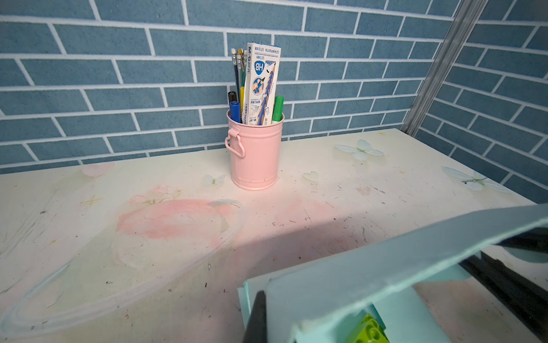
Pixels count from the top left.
Length of the straight line joining the spot at [423, 160] and the brick seen at [369, 331]? 18.6 in
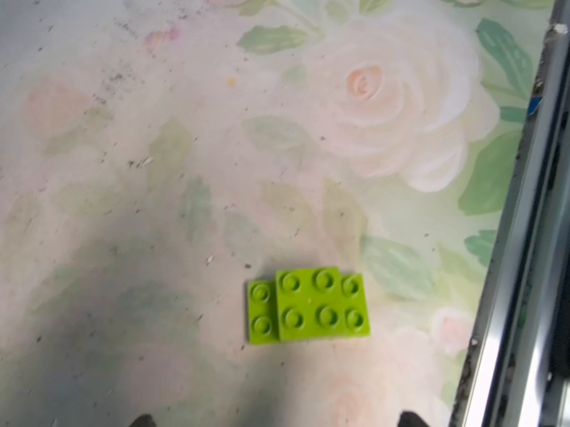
Length of the straight line joining the spot at [99, 264] and the green toy brick seen at [307, 312]? 5.1 in
